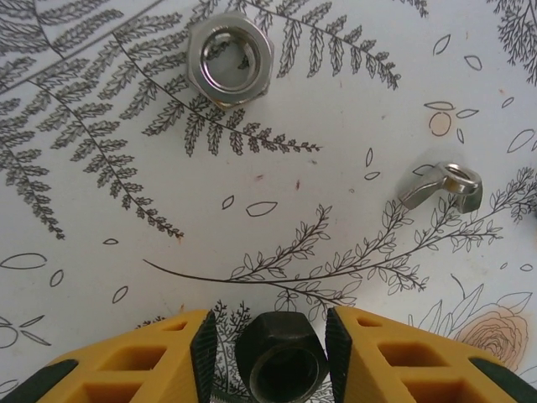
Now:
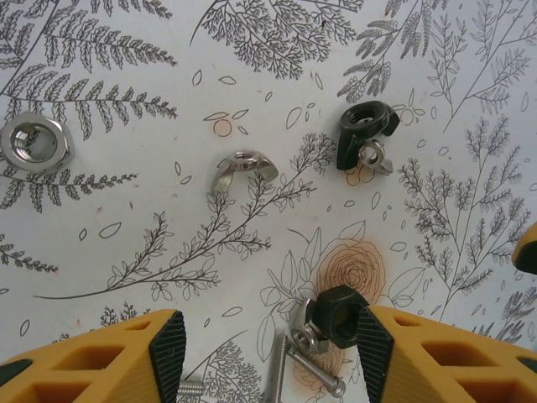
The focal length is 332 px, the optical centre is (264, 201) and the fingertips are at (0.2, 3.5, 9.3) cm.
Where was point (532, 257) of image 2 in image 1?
out of view
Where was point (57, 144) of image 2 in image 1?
[257, 74]
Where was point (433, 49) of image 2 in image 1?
out of view
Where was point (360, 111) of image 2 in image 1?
out of view
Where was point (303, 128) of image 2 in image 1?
[524, 158]
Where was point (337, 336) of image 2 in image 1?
out of view
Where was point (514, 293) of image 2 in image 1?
out of view
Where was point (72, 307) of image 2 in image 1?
[181, 288]
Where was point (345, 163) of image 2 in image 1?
out of view
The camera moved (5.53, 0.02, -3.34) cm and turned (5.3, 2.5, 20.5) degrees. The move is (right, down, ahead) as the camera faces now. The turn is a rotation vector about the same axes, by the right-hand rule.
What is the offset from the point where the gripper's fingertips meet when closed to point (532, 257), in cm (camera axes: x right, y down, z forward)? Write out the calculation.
In image 1: out of view, so can't triangulate
Estimated depth ≈ 11.8 cm
Right of the camera ≈ 9.7 cm
Down from the camera ≈ 2.0 cm
Offset = (right, down, depth) − fingertips = (9.7, 2.0, 11.8) − (0.2, 3.5, 9.3) = (9.5, -1.5, 2.5) cm
Is that point where the fingertips would close? no
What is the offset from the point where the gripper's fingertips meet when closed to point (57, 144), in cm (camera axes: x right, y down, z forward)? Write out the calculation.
In image 1: (257, 74)
Lens distortion: small
Without the rotation = (257, 74) rotated by (-5.3, -2.5, -20.5) degrees = (206, 120)
Parallax in x = 206 − 57 = 149 px
Pixels from centre = 206 − 264 = -58 px
Depth = (focal length × move right − pixels from centre × move ahead) ÷ parallax = (332 × 5.53 − (-58) × (-3.34)) ÷ 149 = (1835.96 − 193.72) ÷ 149 = 1642.24 ÷ 149 = 11.0 cm
Right of the camera = (x − centre x) × depth ÷ focal length = (57 − 264) × 11.0 ÷ 332 = -6.9 cm
Down from the camera = (y − centre y) × depth ÷ focal length = (144 − 201) × 11.0 ÷ 332 = -1.9 cm
Offset = (right, down, depth) − fingertips = (-6.9, -1.9, 11.0) − (0.2, 3.5, 9.3) = (-7.1, -5.4, 1.7) cm
Is that point where the fingertips would close? no
